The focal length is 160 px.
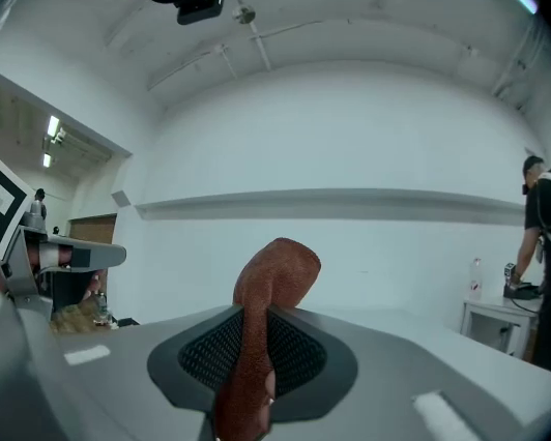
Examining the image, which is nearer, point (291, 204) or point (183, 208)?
point (291, 204)

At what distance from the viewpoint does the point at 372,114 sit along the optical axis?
97.0 cm

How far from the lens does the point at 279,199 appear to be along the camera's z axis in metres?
1.102

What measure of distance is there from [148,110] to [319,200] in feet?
8.016

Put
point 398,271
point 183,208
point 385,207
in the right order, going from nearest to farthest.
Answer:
point 398,271 → point 385,207 → point 183,208

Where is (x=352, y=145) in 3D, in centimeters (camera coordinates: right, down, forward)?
(51.3, -49.5, 94.1)

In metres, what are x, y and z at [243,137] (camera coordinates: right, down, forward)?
(-0.244, -0.677, 1.170)

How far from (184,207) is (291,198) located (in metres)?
0.979

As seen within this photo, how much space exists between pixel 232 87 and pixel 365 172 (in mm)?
1678

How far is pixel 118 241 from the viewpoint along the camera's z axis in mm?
1227

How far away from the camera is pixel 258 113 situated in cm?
121.1

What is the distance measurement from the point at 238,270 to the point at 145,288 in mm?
1116

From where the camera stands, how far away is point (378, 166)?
0.868 metres

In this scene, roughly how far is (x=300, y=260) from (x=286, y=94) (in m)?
1.585

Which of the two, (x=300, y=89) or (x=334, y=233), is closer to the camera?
(x=334, y=233)

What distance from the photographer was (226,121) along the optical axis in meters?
1.280

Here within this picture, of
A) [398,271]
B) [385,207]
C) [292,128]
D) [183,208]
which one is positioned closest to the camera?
[398,271]

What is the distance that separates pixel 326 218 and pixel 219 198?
0.790 meters

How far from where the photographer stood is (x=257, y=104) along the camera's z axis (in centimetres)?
125.1

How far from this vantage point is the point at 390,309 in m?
0.766

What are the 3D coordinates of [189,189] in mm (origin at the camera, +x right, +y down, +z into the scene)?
(-707, -260, 1165)

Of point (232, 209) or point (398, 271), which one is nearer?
point (398, 271)

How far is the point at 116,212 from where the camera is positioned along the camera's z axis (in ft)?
4.951
